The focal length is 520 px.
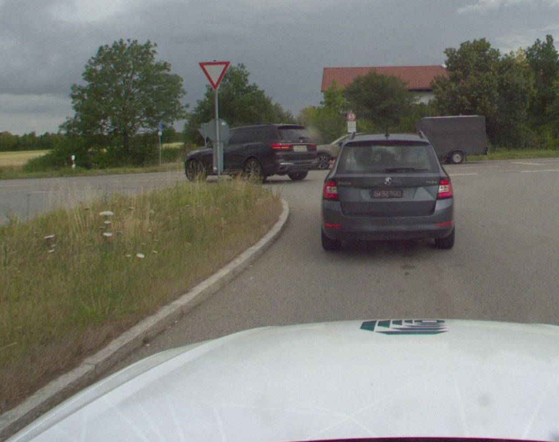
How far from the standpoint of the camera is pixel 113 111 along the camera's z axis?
112ft

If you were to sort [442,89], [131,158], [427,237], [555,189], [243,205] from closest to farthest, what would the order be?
1. [427,237]
2. [243,205]
3. [555,189]
4. [442,89]
5. [131,158]

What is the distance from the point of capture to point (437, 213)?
569 centimetres

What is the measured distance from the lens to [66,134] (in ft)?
122

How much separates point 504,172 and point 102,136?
2953cm

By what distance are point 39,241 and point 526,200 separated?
8096mm

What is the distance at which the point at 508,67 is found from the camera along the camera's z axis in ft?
107

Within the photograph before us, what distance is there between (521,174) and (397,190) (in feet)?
34.8

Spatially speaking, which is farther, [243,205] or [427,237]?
[243,205]

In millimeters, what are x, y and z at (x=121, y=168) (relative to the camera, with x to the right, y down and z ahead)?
(-9433, -3406, 35269)

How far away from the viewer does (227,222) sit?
8.00m

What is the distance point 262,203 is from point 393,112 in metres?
33.9

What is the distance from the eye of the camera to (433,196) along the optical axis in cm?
566

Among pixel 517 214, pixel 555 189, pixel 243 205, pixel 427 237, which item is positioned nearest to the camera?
pixel 427 237

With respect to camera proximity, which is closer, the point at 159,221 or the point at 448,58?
the point at 159,221

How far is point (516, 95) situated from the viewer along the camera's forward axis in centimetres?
3262

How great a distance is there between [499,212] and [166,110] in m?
31.4

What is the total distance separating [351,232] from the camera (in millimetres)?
5775

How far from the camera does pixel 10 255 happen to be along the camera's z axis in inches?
266

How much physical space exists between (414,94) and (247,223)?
46.4 meters

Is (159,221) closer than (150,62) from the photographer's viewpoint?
Yes

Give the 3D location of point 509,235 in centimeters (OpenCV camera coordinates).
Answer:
(315, 25, 676)

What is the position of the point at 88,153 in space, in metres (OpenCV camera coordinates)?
(-12.03, -4.60, 37.24)
